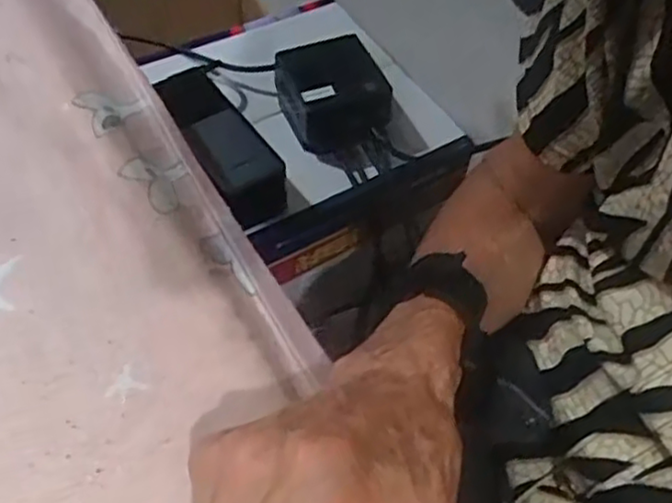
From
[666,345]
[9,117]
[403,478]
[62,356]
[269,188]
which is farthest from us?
[269,188]

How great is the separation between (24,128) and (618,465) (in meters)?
0.341

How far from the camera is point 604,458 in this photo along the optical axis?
343mm

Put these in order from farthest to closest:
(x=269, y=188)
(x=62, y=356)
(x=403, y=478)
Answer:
(x=269, y=188) → (x=62, y=356) → (x=403, y=478)

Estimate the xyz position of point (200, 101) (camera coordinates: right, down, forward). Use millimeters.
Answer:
(-111, -123, 569)

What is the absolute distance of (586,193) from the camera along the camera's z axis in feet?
1.329

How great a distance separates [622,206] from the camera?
32.3 centimetres

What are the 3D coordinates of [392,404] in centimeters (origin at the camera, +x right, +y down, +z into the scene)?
(1.9, 5.1, 23.1)

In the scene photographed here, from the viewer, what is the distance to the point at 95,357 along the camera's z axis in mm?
286

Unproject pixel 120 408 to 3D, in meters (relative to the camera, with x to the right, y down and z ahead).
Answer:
(-0.084, 0.062, 0.273)

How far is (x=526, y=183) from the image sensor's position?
0.400 m

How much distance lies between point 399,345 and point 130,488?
0.115 meters

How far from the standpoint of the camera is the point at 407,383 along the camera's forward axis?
24.6 cm

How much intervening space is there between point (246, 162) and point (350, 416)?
310 millimetres

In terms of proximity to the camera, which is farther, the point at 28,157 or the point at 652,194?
the point at 28,157

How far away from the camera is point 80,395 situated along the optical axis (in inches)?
10.89

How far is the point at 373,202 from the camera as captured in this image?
0.568 meters

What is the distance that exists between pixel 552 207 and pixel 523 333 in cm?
7.6

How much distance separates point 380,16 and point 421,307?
1.020 metres

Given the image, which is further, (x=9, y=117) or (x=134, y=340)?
(x=9, y=117)

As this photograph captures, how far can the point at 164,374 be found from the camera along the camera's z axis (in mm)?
280

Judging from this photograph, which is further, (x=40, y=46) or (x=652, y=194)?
(x=40, y=46)

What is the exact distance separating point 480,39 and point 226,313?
1.279m
